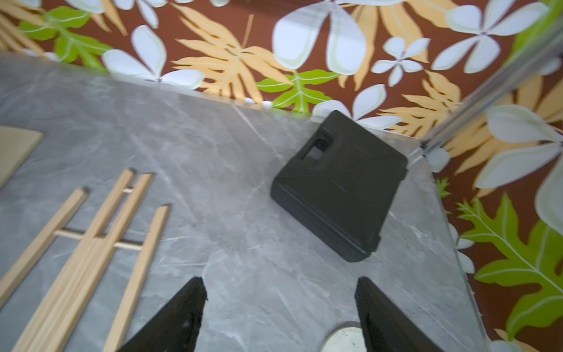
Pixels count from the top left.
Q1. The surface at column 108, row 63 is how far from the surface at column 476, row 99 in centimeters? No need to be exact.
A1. About 84 cm.

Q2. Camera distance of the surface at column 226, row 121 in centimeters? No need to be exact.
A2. About 44 cm.

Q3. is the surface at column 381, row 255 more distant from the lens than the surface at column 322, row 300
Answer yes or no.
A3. Yes.

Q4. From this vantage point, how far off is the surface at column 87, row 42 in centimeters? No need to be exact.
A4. About 42 cm.

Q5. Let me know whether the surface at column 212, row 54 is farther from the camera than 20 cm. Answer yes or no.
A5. Yes.

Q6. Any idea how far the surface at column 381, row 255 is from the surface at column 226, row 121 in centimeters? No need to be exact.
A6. About 41 cm.

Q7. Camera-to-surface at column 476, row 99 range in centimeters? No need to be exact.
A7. About 44 cm.

